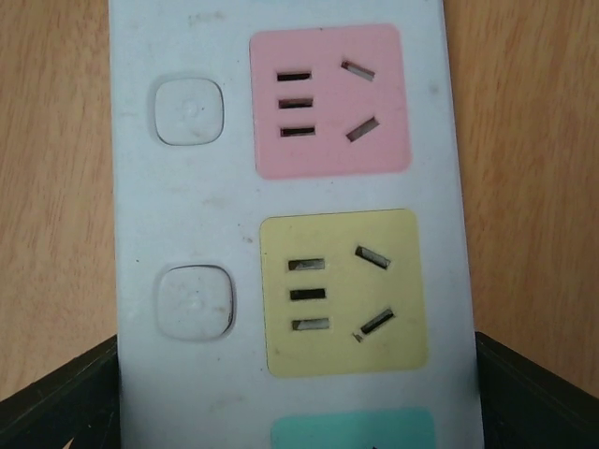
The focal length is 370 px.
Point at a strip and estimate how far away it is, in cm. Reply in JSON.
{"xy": [197, 214], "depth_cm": 7.9}
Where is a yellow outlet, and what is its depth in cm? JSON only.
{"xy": [342, 291], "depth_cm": 7.8}
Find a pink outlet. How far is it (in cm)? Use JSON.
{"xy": [328, 99], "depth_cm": 8.1}
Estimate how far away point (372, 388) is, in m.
0.076
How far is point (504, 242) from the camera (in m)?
0.109
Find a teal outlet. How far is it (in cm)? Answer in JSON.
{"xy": [354, 430], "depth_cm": 7.6}
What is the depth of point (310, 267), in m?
0.079
